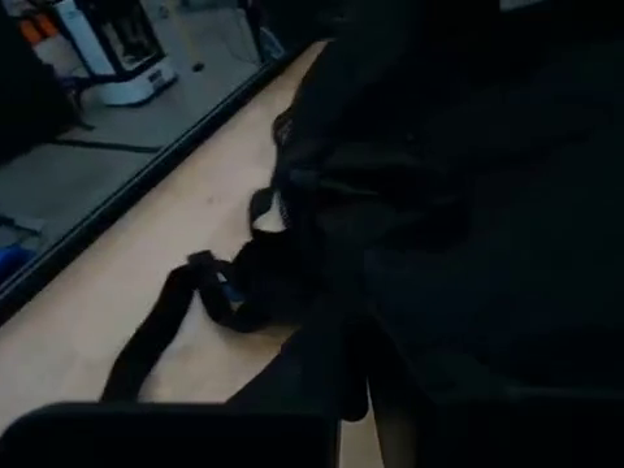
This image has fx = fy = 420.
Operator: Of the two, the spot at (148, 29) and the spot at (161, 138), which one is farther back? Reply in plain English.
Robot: I think the spot at (148, 29).
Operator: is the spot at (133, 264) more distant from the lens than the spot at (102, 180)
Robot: no
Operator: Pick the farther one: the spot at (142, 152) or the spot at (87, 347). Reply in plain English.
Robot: The spot at (142, 152) sits farther back.
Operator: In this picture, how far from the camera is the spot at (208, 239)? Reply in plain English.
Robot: Maybe 1.3 ft.
